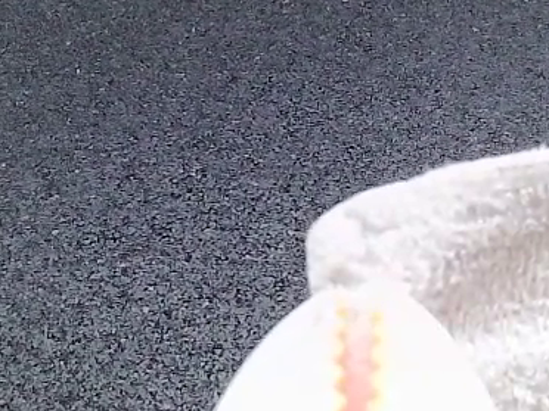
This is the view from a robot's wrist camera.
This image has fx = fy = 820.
Question: How far is the spot at 127,360 from where the picture was taken?
Answer: 245 millimeters

Question: Give the depth of the spot at 30,261 relative to the camera.
Answer: 266 millimeters

Question: Say which is nearer to the lens: the spot at 58,313 or the spot at 385,134.
Answer: The spot at 58,313

Question: depth check: the spot at 253,65 vs the spot at 52,268, which is farther
Answer: The spot at 253,65

